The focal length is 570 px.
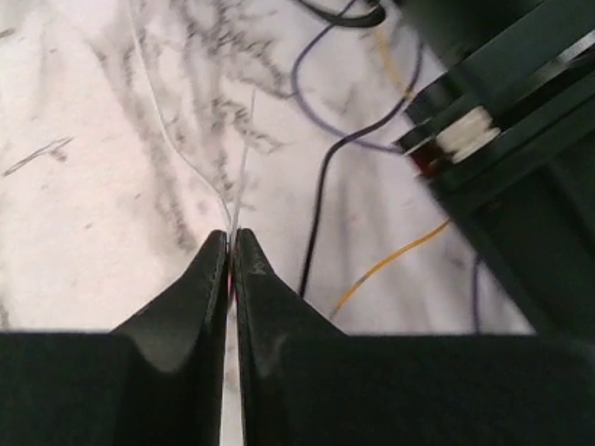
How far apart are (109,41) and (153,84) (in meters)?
0.028

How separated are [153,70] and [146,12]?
0.097 ft

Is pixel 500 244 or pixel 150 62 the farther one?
pixel 150 62

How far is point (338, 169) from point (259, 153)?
0.036 meters

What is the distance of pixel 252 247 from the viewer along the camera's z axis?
0.434ft

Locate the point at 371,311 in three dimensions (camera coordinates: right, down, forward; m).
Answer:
(0.030, 0.035, 0.238)

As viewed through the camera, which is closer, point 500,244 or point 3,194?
point 500,244

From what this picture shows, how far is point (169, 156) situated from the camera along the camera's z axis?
23.1 centimetres

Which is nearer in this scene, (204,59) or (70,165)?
(70,165)

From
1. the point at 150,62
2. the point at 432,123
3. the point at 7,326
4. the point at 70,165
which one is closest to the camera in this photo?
the point at 432,123

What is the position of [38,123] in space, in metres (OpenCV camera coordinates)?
(-0.106, -0.040, 0.220)

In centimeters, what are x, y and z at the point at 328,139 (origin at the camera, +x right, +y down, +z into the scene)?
(1.3, -3.7, 25.3)

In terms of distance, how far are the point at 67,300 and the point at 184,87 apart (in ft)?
0.333

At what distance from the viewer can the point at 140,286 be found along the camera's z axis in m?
0.215

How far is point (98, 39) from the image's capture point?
0.773 feet

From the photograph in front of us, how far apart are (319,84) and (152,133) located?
8.0 cm

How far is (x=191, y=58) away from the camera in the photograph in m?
0.245

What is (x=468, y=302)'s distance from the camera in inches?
9.86

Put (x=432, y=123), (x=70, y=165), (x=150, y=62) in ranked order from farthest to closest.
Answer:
1. (x=150, y=62)
2. (x=70, y=165)
3. (x=432, y=123)

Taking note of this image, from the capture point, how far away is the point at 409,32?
10.97 inches

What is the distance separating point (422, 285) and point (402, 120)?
7.5 centimetres

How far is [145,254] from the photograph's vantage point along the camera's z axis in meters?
0.219

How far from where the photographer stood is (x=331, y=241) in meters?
0.241
